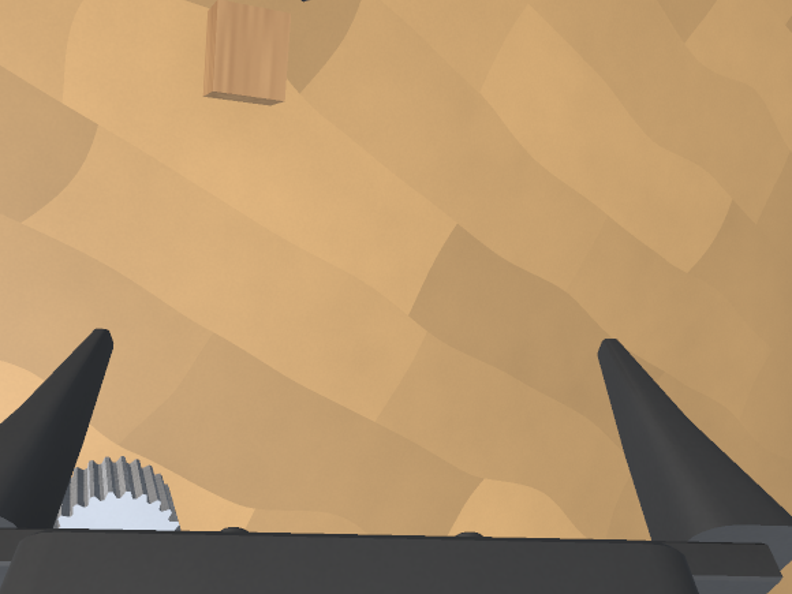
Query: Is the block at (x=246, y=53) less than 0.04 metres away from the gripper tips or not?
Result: No
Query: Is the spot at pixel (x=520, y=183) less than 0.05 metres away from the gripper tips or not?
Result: No
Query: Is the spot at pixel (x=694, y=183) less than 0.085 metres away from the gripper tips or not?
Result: No
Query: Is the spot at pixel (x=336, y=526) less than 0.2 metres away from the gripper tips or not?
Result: Yes
